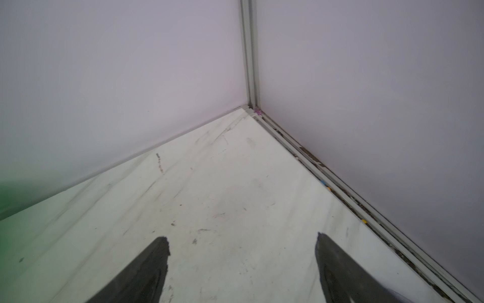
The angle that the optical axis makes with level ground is 48 deg.
